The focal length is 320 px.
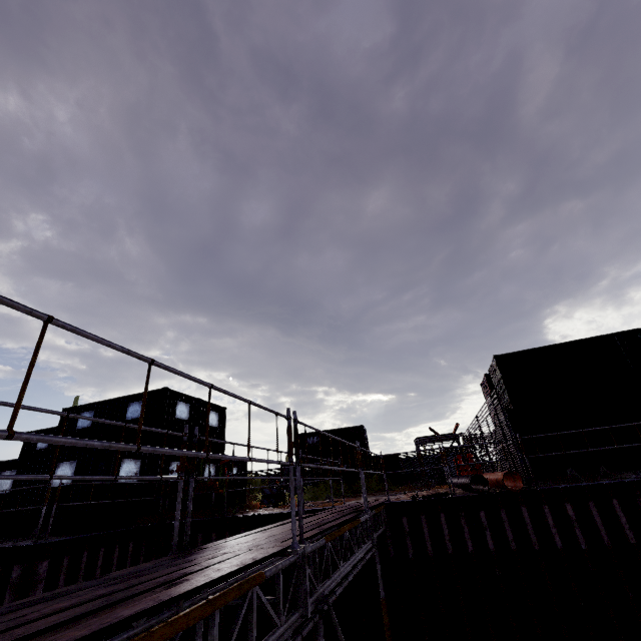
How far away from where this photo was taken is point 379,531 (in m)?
7.46

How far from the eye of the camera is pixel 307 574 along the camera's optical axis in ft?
10.6

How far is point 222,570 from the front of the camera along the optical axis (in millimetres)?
2416

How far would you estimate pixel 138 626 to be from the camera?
302 centimetres

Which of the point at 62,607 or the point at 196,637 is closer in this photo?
the point at 62,607

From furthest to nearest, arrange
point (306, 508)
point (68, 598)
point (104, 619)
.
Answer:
point (306, 508) → point (68, 598) → point (104, 619)

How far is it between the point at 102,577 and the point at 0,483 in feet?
45.9

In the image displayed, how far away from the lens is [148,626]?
3.10 m

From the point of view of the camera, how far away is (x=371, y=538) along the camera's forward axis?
21.4 ft

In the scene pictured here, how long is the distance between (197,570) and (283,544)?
3.65 feet

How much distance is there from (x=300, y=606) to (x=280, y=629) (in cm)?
50

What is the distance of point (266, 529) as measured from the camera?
16.9 ft

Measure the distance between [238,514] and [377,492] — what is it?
45.4 ft

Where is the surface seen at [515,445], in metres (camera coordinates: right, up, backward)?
(5.42, -3.47, -8.92)

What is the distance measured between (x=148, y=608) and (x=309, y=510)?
30.0ft

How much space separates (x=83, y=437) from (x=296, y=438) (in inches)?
614

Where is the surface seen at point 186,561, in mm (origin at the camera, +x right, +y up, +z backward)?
(-1239, -2233, -2971)

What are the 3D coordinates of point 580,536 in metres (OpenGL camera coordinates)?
(6.17, -5.12, -7.61)

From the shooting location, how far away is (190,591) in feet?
6.45

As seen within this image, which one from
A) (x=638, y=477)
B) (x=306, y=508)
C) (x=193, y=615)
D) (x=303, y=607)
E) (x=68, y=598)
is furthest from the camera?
(x=306, y=508)

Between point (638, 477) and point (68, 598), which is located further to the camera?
point (638, 477)

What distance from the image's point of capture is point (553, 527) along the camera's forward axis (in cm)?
782

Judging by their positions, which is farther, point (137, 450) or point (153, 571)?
point (153, 571)
